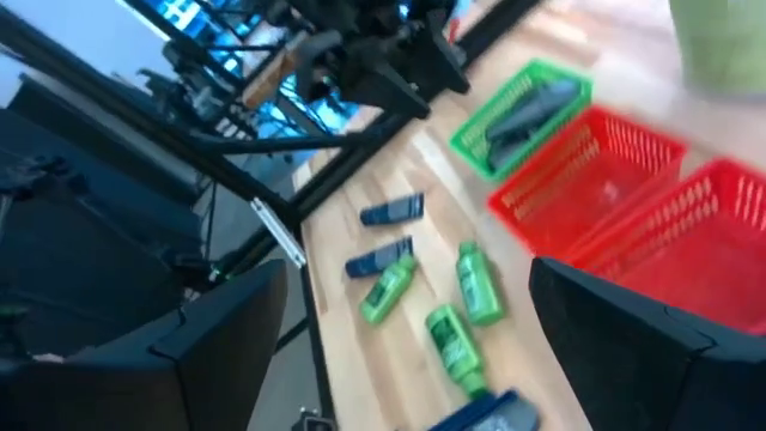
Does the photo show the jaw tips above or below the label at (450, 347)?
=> above
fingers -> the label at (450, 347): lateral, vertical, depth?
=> right: 6.1 cm / down: 21.2 cm / forward: 22.9 cm
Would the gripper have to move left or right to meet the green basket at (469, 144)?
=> right
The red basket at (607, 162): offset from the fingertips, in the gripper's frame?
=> right: 23.2 cm / down: 3.8 cm / forward: 31.4 cm
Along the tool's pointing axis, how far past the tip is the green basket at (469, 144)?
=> 42.7 cm
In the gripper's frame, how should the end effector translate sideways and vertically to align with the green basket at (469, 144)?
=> right: 10.8 cm / down: 4.0 cm
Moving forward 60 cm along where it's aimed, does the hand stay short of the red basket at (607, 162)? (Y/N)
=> N
